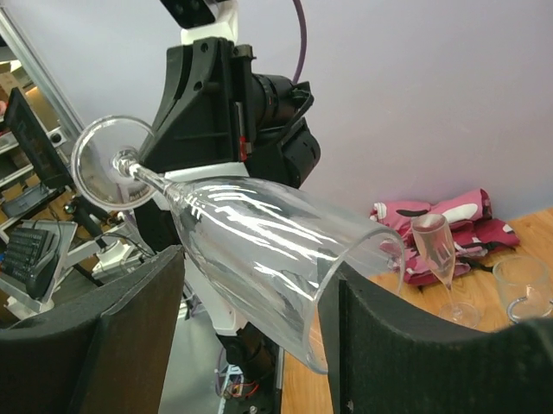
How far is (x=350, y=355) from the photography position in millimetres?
90

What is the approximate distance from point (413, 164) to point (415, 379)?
84.8 centimetres

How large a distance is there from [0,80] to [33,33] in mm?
4490

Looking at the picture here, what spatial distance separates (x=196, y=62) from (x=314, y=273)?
23.3 cm

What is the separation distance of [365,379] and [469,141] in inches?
33.62

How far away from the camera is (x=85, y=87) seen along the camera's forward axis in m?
0.820

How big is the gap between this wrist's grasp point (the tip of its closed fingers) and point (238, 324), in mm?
538

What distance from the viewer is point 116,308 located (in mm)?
83

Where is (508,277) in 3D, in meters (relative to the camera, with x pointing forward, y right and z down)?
(0.672, 0.412, 0.125)

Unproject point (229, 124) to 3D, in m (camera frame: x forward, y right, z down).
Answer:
(0.301, -0.039, -0.067)

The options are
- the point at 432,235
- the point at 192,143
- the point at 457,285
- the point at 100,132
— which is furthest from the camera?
the point at 457,285

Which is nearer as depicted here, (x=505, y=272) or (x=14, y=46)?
(x=505, y=272)

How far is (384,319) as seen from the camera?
7.7 cm

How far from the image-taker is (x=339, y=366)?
103 millimetres

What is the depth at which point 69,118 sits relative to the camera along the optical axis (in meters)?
0.840

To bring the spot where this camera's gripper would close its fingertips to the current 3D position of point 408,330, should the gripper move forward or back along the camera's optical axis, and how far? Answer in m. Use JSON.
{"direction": "back", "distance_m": 0.082}

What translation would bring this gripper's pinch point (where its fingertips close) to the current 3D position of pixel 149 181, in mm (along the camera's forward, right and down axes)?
(103, -76, -36)

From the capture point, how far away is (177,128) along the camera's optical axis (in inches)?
10.79

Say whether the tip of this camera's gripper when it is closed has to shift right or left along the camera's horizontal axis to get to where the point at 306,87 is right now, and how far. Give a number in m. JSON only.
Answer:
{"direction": "right", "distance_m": 0.045}

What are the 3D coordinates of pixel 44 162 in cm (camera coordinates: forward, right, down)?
(81.3, -52.4, -10.0)

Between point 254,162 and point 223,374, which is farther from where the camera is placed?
point 223,374

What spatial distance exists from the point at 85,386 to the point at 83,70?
0.900m

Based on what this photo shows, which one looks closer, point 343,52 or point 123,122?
point 123,122

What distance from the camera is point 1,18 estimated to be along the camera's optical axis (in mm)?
744

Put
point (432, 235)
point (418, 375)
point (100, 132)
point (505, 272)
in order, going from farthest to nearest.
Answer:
1. point (505, 272)
2. point (432, 235)
3. point (100, 132)
4. point (418, 375)

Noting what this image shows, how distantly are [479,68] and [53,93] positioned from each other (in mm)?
913

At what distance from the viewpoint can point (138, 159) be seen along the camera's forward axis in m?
0.262
